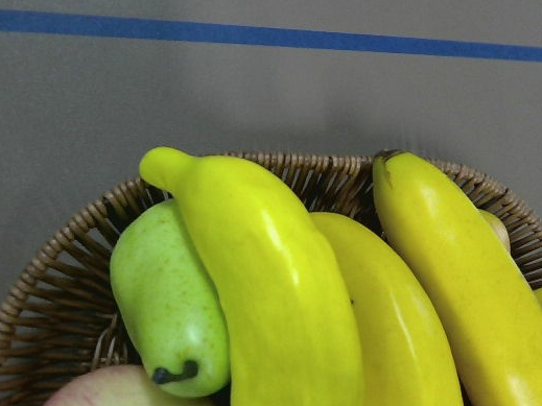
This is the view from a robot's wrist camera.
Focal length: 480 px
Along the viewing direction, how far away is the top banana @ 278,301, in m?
0.136 m.
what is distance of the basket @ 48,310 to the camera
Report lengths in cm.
19.3 cm.
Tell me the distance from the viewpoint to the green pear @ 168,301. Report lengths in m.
0.156 m.
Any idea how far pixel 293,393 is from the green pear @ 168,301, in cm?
5.1 cm.
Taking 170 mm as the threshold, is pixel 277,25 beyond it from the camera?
Yes.
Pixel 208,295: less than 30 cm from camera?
Yes.
